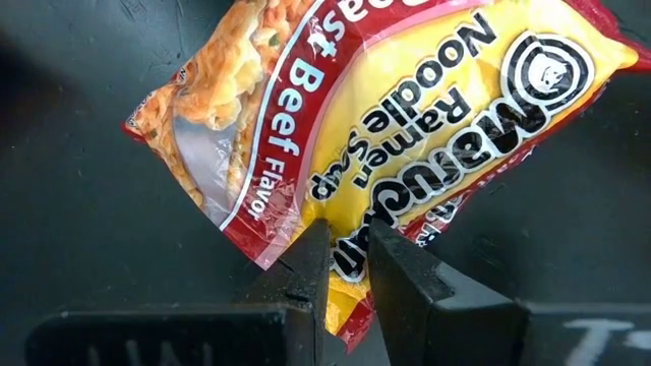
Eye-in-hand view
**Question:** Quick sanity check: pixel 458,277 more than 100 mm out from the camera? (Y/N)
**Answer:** N.

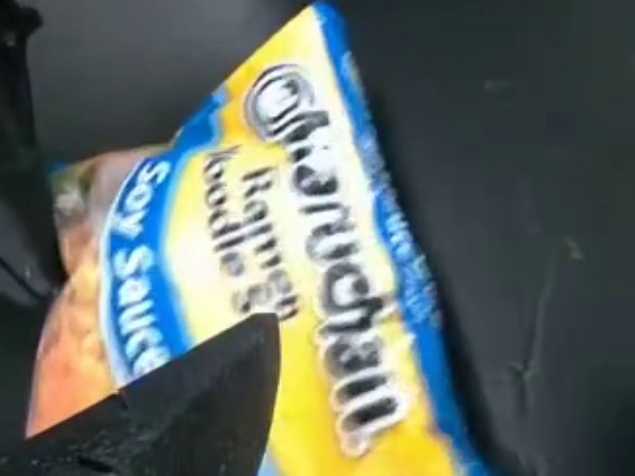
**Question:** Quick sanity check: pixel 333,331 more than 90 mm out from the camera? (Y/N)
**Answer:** Y.

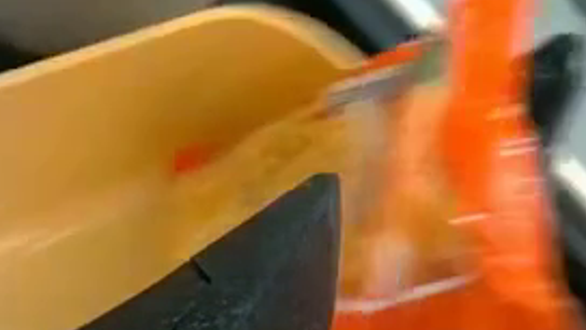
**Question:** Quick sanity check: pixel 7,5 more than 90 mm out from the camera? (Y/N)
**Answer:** Y.

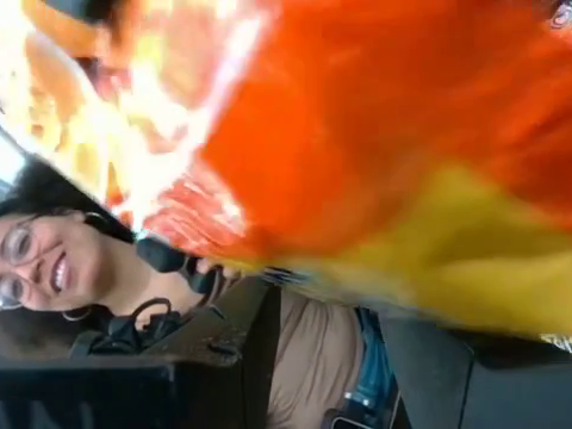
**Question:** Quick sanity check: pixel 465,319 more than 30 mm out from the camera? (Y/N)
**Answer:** Y.

